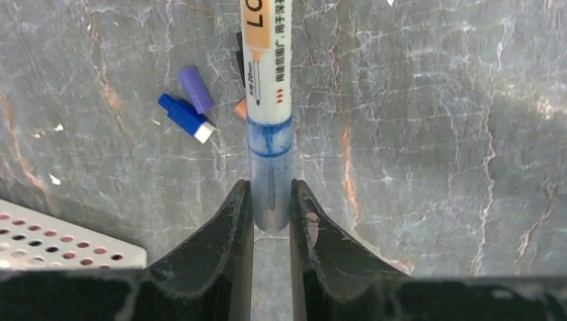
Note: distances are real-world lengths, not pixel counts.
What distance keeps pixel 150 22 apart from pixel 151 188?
122 millimetres

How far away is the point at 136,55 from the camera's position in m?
0.291

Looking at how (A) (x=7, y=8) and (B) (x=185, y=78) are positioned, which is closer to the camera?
(B) (x=185, y=78)

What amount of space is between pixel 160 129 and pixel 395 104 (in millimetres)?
161

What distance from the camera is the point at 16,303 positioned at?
0.033 m

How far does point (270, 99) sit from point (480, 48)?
0.595 ft

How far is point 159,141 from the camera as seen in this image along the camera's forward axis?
31.2 centimetres

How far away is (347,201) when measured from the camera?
0.291m

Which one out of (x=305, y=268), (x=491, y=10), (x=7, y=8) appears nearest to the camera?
(x=305, y=268)

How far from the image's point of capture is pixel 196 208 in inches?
12.78

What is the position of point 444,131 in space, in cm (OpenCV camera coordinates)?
(9.5, -1.7, 25.8)

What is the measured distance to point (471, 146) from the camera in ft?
0.846

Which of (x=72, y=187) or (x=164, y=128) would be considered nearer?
(x=164, y=128)

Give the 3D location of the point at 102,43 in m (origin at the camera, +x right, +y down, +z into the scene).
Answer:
(-0.125, -0.081, 0.295)

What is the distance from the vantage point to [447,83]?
0.814ft

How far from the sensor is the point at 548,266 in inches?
10.77

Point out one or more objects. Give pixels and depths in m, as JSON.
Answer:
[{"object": "white pen", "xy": [263, 23], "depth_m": 0.089}]

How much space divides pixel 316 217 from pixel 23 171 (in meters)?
0.334
